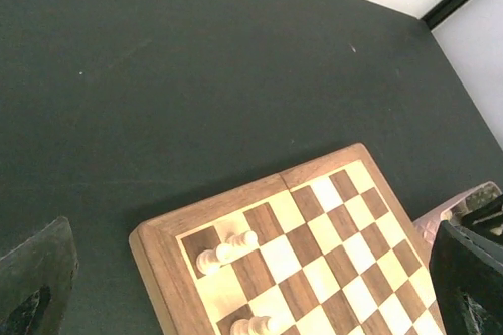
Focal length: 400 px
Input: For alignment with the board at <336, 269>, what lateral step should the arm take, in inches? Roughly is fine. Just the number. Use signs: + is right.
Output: 3
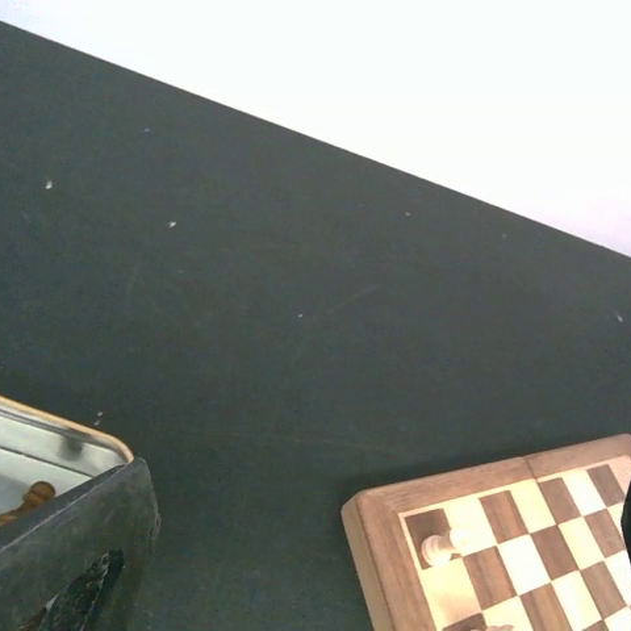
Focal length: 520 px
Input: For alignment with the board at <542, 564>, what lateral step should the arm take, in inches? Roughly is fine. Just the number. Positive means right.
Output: 4
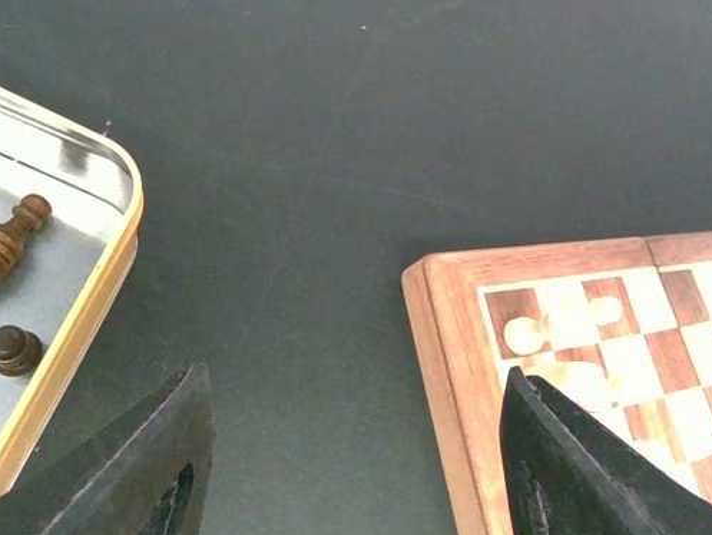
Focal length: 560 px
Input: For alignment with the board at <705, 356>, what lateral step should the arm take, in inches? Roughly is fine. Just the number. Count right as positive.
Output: 7
